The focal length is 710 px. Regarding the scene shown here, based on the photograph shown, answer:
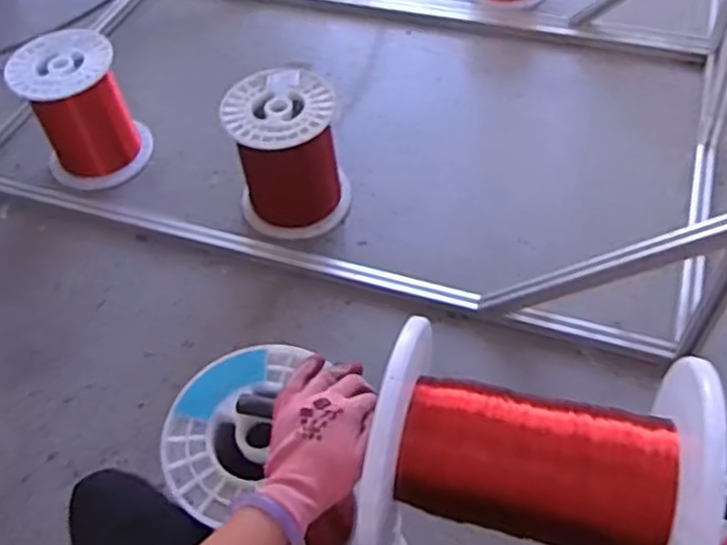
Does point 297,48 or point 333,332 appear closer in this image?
point 333,332

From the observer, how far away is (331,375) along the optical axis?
60.5 cm

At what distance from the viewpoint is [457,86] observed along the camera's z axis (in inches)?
61.86

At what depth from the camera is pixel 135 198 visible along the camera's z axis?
1.409 meters

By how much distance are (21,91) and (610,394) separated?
114.3 centimetres

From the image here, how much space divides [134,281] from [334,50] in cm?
73.1

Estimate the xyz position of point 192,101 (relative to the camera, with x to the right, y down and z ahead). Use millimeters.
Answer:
(-370, -372, 1533)

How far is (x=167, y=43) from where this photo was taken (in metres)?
1.666

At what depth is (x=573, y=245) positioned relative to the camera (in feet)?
4.280

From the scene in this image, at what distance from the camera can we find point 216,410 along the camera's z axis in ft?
2.055

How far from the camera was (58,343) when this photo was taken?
120.1 centimetres

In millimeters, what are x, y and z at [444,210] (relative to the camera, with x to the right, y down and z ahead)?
(161, -122, 1393)

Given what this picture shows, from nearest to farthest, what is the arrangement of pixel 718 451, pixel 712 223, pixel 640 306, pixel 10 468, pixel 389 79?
pixel 718 451 → pixel 712 223 → pixel 10 468 → pixel 640 306 → pixel 389 79

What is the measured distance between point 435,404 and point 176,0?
5.082 ft

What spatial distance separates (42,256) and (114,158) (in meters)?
0.246

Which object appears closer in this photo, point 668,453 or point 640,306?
point 668,453

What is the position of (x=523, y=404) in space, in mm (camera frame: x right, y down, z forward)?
(124, 102, 546)

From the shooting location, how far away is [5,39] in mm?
1736

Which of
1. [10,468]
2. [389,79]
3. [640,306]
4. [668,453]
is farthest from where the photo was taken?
[389,79]

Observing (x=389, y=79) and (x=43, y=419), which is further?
(x=389, y=79)

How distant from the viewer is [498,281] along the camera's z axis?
125.8 cm

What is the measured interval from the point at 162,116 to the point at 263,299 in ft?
1.845

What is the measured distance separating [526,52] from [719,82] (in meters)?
0.431
